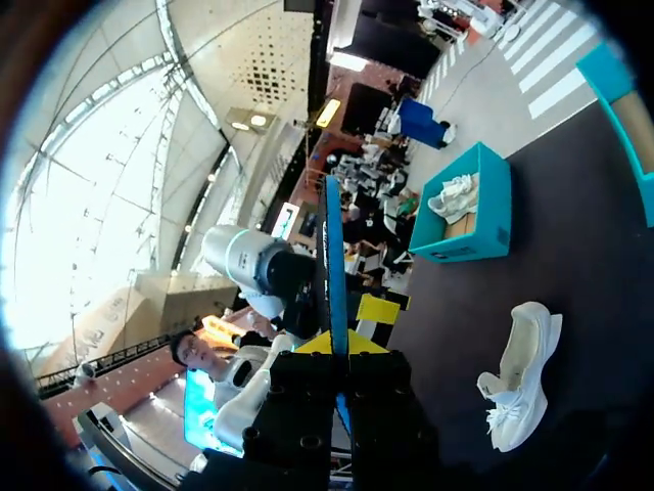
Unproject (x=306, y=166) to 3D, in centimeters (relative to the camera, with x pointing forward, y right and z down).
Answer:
(736.3, -128.7, -311.9)

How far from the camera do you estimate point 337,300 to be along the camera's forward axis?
3.69 inches

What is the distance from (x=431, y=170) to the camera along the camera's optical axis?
303.3cm

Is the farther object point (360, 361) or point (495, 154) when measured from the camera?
point (495, 154)

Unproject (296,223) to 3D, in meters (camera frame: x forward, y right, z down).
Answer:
(7.452, -1.568, -0.996)

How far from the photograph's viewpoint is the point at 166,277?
4191 mm

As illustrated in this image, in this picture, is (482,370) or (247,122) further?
(247,122)

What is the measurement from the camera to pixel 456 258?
0.63 m

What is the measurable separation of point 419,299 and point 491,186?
544mm

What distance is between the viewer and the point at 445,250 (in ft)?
1.98

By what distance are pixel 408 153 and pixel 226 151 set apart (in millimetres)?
5144

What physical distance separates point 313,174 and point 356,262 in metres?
5.63

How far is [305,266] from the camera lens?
28.4 centimetres

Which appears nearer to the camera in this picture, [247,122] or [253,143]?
[247,122]

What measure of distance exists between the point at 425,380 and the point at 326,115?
6.77 metres

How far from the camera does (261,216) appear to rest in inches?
282.63

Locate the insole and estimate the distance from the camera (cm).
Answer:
(335, 257), 9.5 cm

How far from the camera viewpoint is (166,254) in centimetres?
413.0
